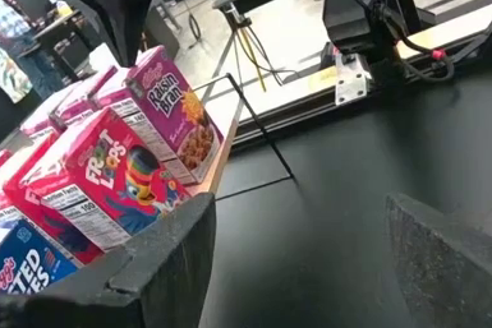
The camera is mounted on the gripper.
Which side would I find the blue cereal box at column 13, row 266 on relative to my fingers, left or right?

left

Relative to the hand, does the pink Raisin Bran cereal box at column 159, row 106 fall on the left or right?

left

how far forward must the claw go to be level with the blue cereal box at column 13, row 266
Report lengths in metres.

0.085

would 0.2 m of forward travel leave the gripper short of the pink Raisin Bran cereal box at column 159, row 106
(yes/no)

Yes

To aim at the blue cereal box at column 13, row 266, must I shift up or down in what my camera sees?

down

